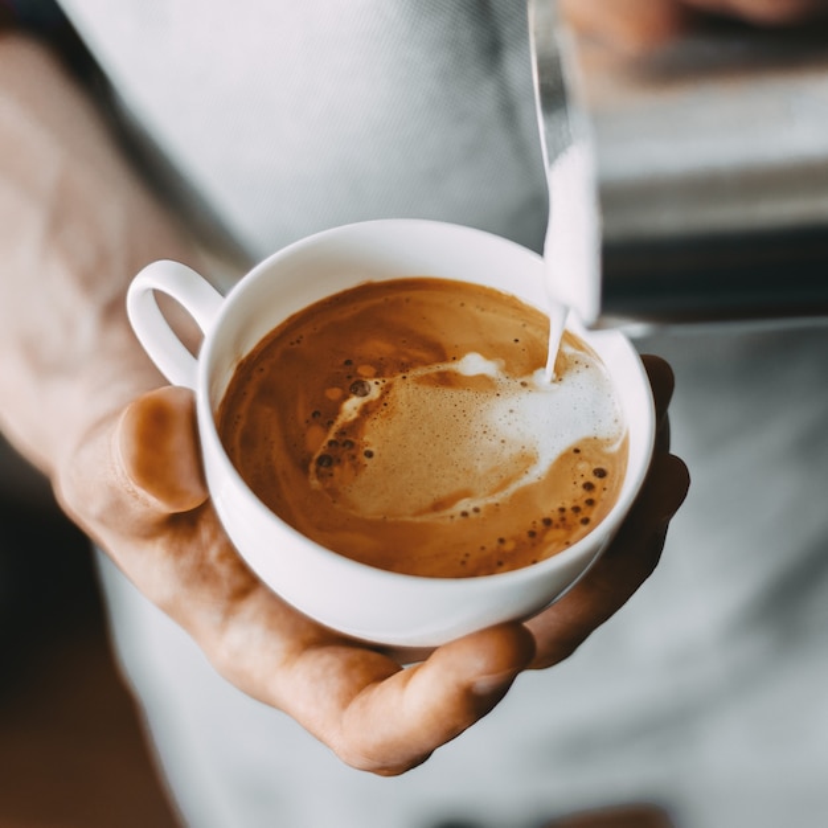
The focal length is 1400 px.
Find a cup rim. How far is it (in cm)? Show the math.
Position in the image: (396, 576)
Opposite edges: (205, 341), (638, 488)
Apparent span = √((638 - 205)² + (488 - 341)²) = 457 px
True span ≈ 9.5 cm
Depth = focal length · true span / apparent span = 1400 · 9.5 / 457 = 29.1 cm
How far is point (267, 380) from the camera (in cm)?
34.0
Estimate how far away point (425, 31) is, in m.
0.338
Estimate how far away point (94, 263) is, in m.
0.403
